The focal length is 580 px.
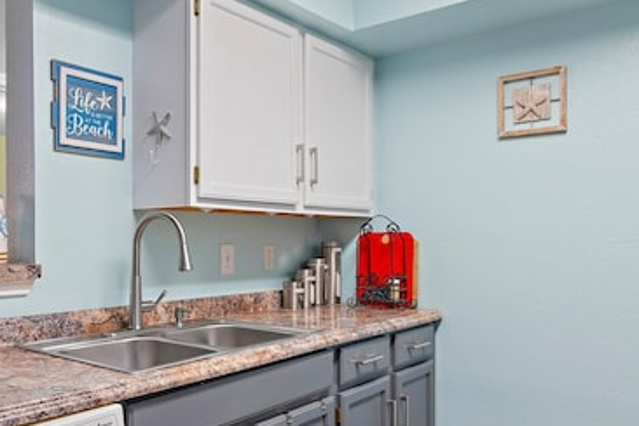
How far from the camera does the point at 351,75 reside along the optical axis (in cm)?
271

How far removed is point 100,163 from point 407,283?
145 centimetres

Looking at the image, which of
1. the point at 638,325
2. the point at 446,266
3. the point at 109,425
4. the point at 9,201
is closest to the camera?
the point at 109,425

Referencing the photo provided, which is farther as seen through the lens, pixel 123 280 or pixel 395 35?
pixel 395 35

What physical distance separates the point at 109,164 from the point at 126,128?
0.15m

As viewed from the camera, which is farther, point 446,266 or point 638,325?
point 446,266

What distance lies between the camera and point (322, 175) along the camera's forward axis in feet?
8.10

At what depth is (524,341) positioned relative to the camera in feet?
8.07

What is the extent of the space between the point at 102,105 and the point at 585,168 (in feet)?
5.94

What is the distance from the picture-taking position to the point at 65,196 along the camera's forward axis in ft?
5.92

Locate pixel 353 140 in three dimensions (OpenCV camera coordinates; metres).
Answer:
(0.15, -0.32, 2.70)

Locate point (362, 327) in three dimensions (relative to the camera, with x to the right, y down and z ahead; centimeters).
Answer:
(15, 41, 210)

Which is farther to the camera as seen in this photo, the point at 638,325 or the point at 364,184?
the point at 364,184

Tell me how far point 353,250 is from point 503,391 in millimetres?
921

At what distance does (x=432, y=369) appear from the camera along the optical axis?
2609 millimetres

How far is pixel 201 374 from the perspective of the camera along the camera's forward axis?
4.54 feet

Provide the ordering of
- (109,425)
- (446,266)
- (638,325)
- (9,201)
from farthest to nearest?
(446,266) > (638,325) > (9,201) > (109,425)

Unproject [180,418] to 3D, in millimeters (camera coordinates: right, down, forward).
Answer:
(-334, 494, 1344)

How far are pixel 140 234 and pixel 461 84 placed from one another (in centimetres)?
156

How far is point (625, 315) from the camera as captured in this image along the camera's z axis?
7.47 ft

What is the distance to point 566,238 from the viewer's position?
2401 mm

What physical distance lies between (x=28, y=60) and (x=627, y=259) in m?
2.19

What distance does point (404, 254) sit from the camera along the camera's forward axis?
2.70m
